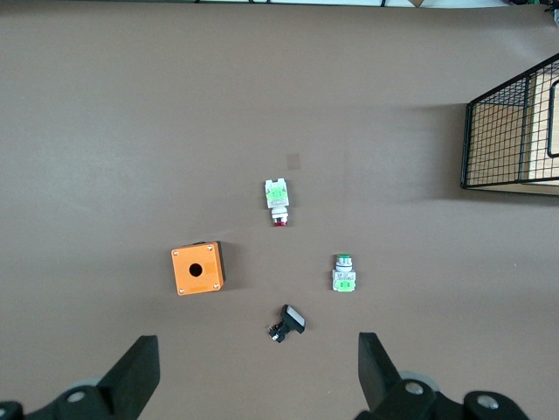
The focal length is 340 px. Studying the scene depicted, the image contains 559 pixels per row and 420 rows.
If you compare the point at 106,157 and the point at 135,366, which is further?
the point at 106,157

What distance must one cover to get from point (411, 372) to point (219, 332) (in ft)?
1.200

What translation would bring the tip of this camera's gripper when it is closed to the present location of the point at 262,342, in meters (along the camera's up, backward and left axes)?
(-0.175, -0.459, 0.026)

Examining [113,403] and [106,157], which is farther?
[106,157]

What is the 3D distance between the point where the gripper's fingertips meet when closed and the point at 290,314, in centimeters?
44.8

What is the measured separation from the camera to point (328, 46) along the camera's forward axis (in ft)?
1.997

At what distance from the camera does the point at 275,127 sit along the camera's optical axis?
0.612 meters

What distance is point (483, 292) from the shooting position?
62.6 centimetres

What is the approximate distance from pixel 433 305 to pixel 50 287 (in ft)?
2.321

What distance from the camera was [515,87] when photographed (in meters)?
0.510

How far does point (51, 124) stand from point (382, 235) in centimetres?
63.4

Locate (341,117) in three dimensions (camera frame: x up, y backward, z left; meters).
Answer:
(0.174, -0.613, -0.108)

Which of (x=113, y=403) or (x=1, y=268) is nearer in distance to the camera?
(x=113, y=403)

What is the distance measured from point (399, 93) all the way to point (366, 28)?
0.131 metres

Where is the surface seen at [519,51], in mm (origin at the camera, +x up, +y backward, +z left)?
(297, -614, -433)

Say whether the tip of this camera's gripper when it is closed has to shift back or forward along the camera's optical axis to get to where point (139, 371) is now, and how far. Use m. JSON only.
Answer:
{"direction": "back", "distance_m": 0.035}

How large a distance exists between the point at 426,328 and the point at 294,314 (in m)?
0.250

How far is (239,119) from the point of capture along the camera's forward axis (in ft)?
2.003

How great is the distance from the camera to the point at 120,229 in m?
0.613

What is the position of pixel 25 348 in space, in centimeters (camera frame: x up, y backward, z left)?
(-24.8, -61.7, 47.1)

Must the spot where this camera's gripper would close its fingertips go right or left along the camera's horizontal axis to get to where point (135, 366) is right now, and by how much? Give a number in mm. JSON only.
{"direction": "left", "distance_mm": 44}

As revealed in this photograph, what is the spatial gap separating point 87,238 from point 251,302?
0.320 meters

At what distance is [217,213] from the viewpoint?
615mm

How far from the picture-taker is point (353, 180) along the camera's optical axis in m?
0.617

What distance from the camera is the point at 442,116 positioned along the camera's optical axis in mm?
616
